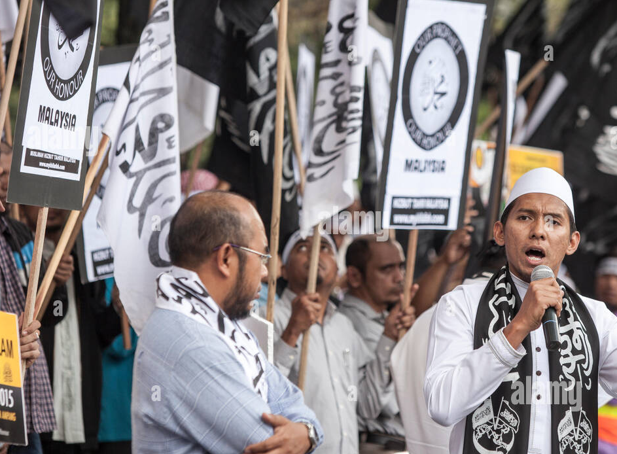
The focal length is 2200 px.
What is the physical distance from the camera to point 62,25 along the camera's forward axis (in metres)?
6.70

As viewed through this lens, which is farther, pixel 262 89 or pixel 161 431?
pixel 262 89

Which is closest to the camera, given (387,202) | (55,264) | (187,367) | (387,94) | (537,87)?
(187,367)

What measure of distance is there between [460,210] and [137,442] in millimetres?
5501

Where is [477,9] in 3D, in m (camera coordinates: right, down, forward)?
(0.98, -1.26, 12.79)

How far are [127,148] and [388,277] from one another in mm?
3856

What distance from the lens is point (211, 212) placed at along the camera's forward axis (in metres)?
7.35

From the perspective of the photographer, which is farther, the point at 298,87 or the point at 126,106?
the point at 298,87

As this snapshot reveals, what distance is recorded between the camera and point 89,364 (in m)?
11.7

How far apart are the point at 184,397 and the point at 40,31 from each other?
2425 millimetres

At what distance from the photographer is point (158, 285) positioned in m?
7.23

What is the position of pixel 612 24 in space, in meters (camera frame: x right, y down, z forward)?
(2.41, -1.61, 17.48)

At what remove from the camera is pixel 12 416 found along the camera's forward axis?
818cm

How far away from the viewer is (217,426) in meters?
6.78

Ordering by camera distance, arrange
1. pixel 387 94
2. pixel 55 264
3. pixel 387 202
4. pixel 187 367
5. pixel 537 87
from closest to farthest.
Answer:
pixel 187 367 < pixel 55 264 < pixel 387 202 < pixel 387 94 < pixel 537 87

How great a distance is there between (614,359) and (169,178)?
8.54 ft

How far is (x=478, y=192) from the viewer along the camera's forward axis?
621 inches

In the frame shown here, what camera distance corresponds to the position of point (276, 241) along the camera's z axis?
1052cm

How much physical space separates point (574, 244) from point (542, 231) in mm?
342

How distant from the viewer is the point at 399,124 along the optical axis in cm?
1198

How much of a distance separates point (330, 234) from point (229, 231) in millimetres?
7333

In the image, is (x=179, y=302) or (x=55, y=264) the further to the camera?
(x=55, y=264)

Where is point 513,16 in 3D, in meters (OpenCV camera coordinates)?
(1.84, -1.89, 19.73)
